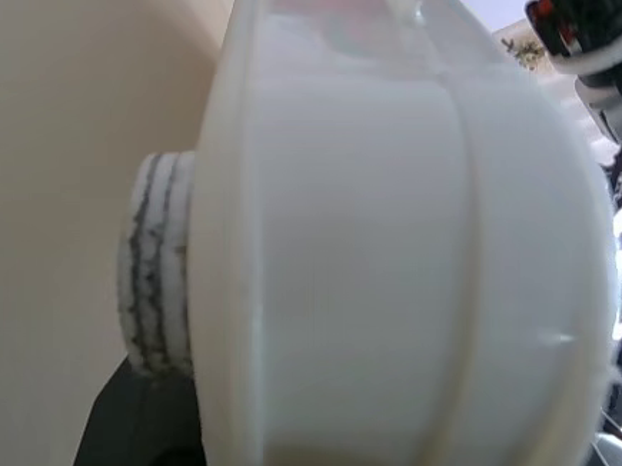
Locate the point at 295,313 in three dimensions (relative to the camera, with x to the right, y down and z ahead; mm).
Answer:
(-2, 9, 61)

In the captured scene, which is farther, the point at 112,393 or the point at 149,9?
the point at 149,9

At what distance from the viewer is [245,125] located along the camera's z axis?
6.2cm

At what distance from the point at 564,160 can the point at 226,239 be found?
3.8 cm

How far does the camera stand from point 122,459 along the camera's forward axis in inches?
2.47

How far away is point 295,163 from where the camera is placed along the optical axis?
0.199 ft

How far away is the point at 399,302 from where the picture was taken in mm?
63

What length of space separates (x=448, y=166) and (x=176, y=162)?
0.102 ft

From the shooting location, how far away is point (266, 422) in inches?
2.39

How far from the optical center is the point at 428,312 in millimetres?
63

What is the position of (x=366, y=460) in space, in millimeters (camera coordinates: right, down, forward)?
(6, 26, 64)

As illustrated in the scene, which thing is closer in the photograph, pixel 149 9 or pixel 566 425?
pixel 566 425

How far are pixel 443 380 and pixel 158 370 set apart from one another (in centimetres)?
3.2

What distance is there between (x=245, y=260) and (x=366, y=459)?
27 mm

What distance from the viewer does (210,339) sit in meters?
0.060

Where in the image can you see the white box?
[378, 320]

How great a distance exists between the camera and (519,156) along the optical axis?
2.53 inches

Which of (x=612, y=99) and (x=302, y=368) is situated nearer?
(x=302, y=368)
